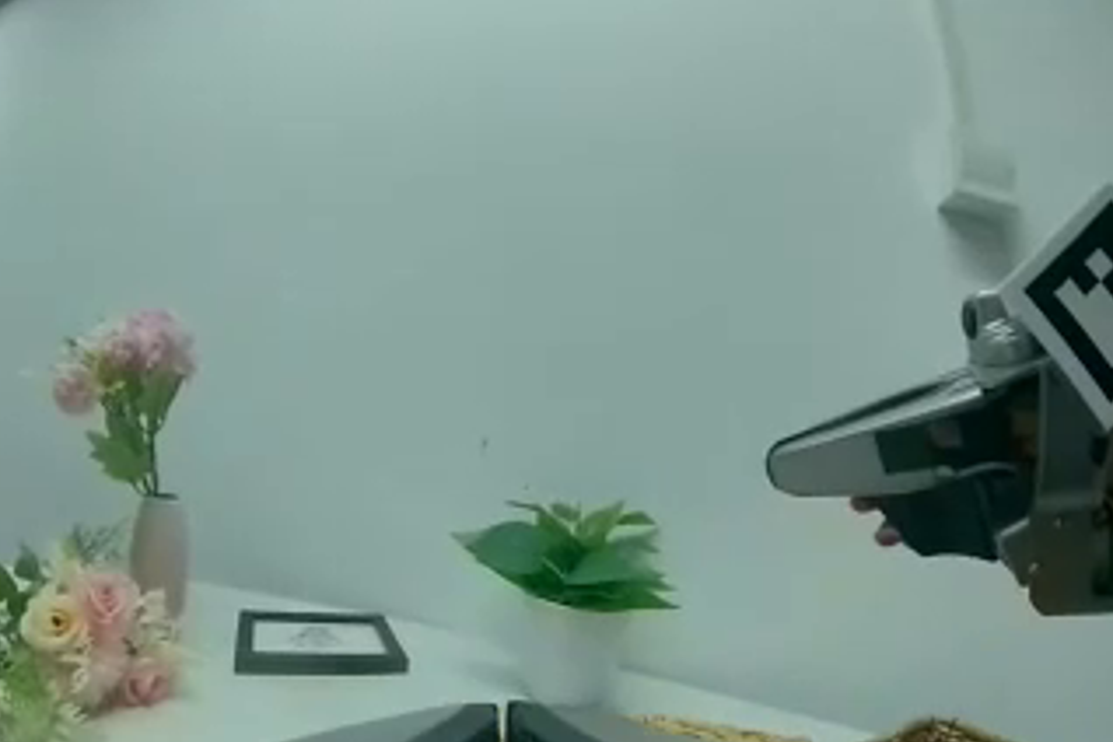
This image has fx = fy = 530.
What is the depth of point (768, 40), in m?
0.515
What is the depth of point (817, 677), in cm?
49.4
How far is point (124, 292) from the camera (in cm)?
74.0
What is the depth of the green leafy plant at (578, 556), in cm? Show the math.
Actual size ≈ 15.1 cm
Endpoints: (473, 553), (655, 559)
Size in pixels = sqrt((655 - 473)^2 + (559 - 553)^2) = 182 px
Depth = focal length * actual size / size in pixels = 530 * 15.1 / 182 = 44.0 cm
